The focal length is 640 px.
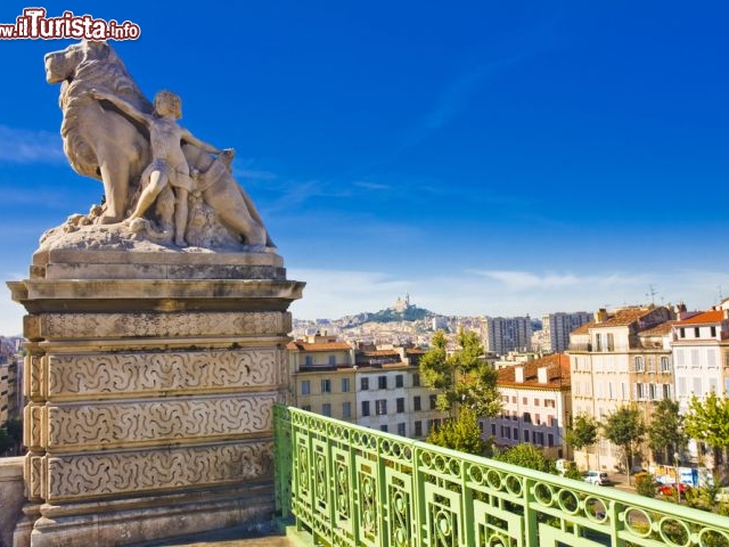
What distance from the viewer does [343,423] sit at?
3.57 m

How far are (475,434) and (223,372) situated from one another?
24793mm

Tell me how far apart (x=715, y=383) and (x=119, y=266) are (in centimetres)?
3895

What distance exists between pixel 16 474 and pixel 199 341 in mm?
1521

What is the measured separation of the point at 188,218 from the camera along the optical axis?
194 inches

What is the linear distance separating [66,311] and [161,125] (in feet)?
5.29

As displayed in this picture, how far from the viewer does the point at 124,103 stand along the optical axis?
16.4ft

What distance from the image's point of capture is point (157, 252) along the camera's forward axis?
4.53 m

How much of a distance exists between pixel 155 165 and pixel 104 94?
2.44 feet

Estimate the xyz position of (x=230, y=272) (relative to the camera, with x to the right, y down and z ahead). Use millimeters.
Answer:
(-976, -4, 4669)

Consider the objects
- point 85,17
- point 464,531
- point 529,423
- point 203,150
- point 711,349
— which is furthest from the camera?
point 529,423

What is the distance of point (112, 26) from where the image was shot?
6.14m

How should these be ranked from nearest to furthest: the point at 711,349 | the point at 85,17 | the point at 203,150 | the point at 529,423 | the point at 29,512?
the point at 29,512
the point at 203,150
the point at 85,17
the point at 711,349
the point at 529,423

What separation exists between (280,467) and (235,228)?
1862 mm

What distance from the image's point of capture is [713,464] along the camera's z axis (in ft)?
118

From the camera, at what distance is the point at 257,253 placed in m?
4.85

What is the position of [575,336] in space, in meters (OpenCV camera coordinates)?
(15.18, 4.55, 45.38)

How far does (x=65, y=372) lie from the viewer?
4.26m

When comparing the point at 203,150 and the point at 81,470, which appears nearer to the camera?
the point at 81,470

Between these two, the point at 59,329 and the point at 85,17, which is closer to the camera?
the point at 59,329

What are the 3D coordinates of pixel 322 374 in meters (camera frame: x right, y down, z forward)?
(-2.70, 6.57, 41.54)

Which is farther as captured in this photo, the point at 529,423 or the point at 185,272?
the point at 529,423

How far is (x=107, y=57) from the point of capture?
5108mm
